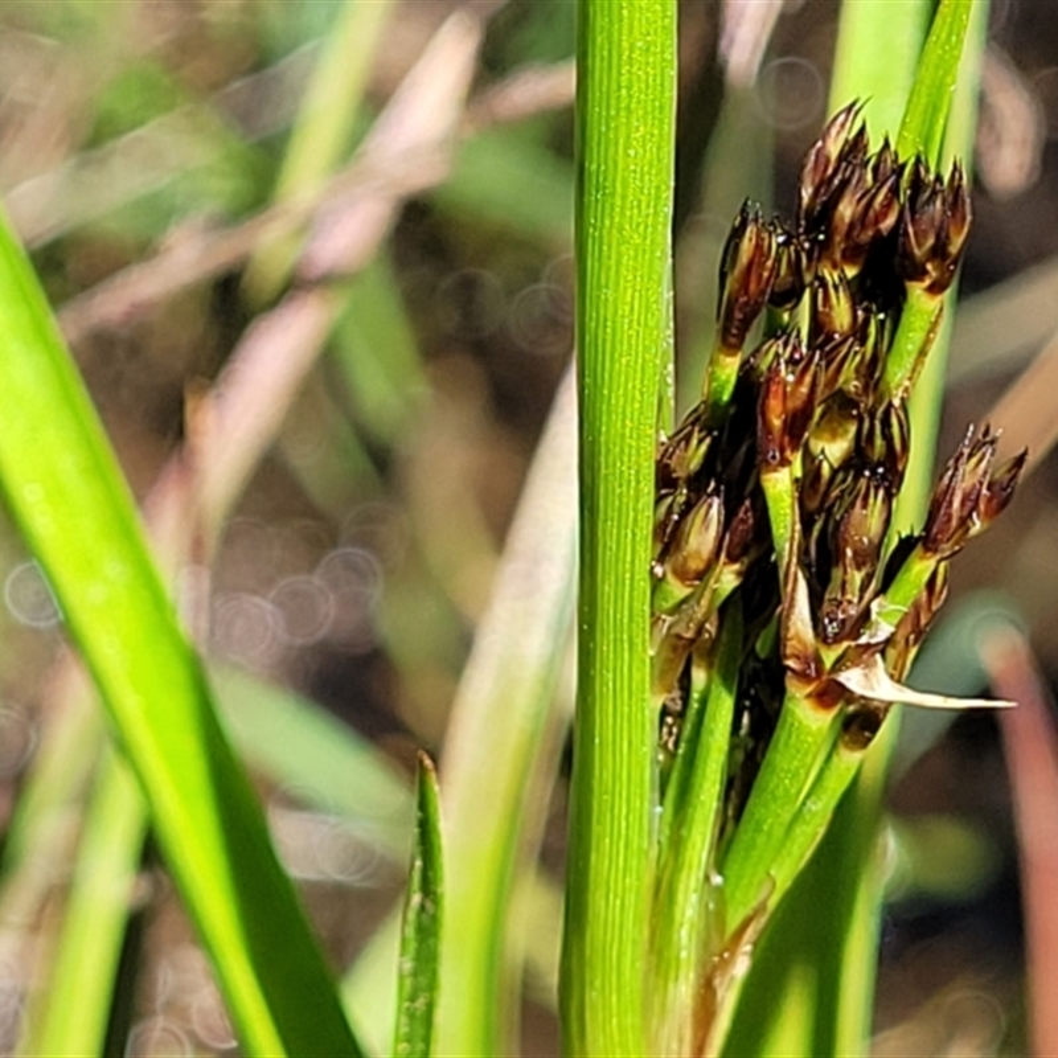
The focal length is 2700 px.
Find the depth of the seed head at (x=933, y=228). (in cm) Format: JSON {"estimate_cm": 7.7}
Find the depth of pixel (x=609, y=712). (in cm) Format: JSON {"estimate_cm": 7.7}
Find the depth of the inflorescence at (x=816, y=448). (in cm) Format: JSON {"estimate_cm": 7.8}
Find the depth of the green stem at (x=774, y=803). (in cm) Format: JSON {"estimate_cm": 8.3}
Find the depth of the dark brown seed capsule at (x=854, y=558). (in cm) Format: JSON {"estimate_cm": 7.7}
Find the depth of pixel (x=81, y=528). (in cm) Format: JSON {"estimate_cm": 8.6}
